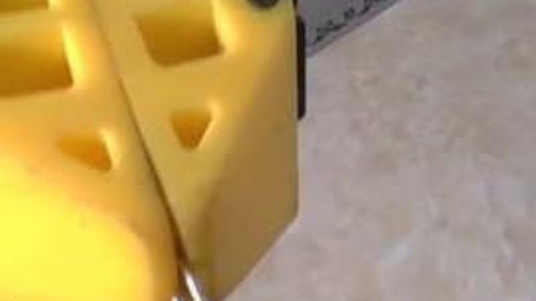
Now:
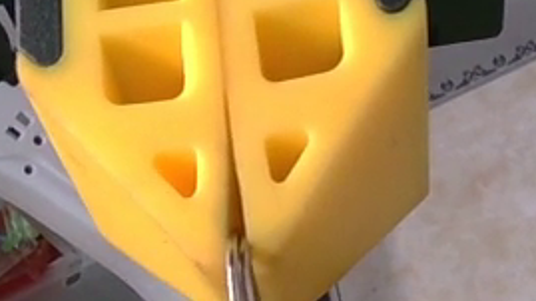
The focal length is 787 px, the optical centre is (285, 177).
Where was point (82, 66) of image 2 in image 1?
moved
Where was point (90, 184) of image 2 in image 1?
moved
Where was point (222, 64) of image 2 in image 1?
moved
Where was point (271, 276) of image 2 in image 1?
moved
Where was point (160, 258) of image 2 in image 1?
moved
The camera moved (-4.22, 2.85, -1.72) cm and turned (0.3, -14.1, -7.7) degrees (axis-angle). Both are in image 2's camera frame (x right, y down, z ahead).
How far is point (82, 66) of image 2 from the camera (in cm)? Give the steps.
In image 1: it moved, so can't triangulate
Estimated depth ≈ 9.6 cm
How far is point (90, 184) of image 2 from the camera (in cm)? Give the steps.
In image 1: it moved, so can't triangulate
Estimated depth ≈ 10.2 cm
